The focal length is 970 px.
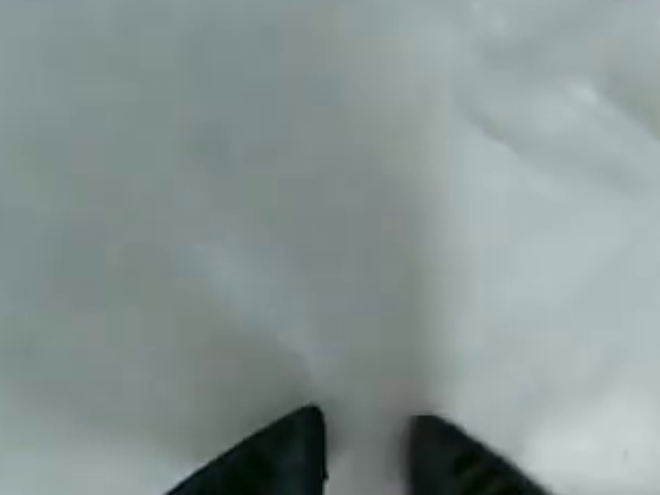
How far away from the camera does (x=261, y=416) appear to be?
0.125 m

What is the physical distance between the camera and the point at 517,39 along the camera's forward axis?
0.391 feet

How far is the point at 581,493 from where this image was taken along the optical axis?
13.3cm

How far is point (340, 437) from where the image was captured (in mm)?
127

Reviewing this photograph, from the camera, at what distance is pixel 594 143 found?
0.123 m

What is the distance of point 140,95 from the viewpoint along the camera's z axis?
11.6cm

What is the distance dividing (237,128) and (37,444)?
4.7cm

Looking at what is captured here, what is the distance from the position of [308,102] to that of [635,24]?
0.135 feet

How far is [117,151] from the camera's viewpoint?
0.384ft

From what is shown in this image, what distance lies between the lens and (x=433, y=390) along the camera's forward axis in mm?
127

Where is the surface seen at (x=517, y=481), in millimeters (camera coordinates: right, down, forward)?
(22, 28, 113)

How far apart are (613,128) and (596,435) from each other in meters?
0.042

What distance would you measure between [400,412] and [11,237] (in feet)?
0.173

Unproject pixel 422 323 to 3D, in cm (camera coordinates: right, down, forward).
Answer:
(1.2, 1.0, 12.5)

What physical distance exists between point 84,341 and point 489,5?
6.3 centimetres

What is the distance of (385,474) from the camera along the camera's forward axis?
0.129 m

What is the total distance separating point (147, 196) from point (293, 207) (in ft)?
0.057

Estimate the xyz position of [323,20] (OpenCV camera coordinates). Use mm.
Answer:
(-1, -26, 116)
